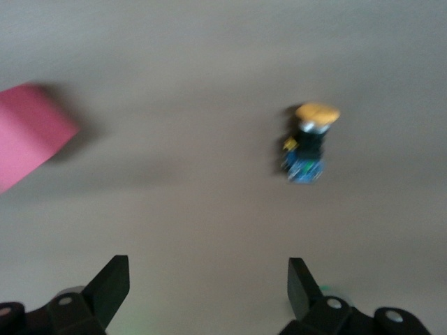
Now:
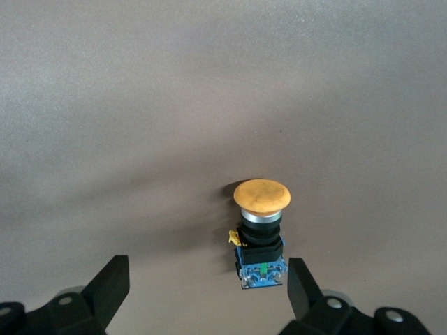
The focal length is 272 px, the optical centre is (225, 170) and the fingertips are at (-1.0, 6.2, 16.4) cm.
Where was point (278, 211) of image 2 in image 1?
[328, 124]
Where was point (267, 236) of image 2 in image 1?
[315, 142]
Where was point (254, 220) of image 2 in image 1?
[307, 131]
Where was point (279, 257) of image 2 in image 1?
[320, 160]
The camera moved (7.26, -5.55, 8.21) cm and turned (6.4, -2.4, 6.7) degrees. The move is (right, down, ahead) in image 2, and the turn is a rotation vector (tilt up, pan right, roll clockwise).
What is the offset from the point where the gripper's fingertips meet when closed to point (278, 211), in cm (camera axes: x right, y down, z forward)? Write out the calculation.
Match in image 1: (328, 124)
Lens distortion: small
Without the rotation = (328, 124) rotated by (-6.4, 2.4, -6.7) degrees = (335, 142)
Disparity in y = 142 - 211 = -69 px
Pixels from centre = 142 - 170 = -28 px
Depth = (focal length * move down - pixels from centre * move ahead) / disparity = (272 * (-5.55) - (-28) * 8.21) / (-69) = (-1509.6 - (-229.88)) / (-69) = -1279.72 / (-69) = 18.5 cm
Right of the camera = (x - centre x) * depth / focal length = (278 - 225) * 18.5 / 272 = 3.6 cm
Down from the camera = (y - centre y) * depth / focal length = (211 - 170) * 18.5 / 272 = 2.8 cm
From the fingertips = (right, down, depth) - fingertips = (3.6, 2.8, 18.5) - (-1.0, 6.2, 16.4) = (4.6, -3.4, 2.1) cm
Between the fingers? no
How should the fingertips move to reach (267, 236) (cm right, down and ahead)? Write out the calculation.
Match in image 1: (315, 142)
Lens distortion: small
Without the rotation = (315, 142) rotated by (-6.4, 2.4, -6.7) degrees = (325, 161)
Disparity in y = 161 - 236 = -75 px
Pixels from centre = 161 - 170 = -9 px
Depth = (focal length * move down - pixels from centre * move ahead) / disparity = (272 * (-5.55) - (-9) * 8.21) / (-75) = (-1509.6 - (-73.89)) / (-75) = -1435.71 / (-75) = 19.1 cm
Right of the camera = (x - centre x) * depth / focal length = (267 - 225) * 19.1 / 272 = 2.9 cm
Down from the camera = (y - centre y) * depth / focal length = (236 - 170) * 19.1 / 272 = 4.6 cm
From the fingertips = (right, down, depth) - fingertips = (2.9, 4.6, 19.1) - (-1.0, 6.2, 16.4) = (3.9, -1.6, 2.7) cm
Between the fingers? no
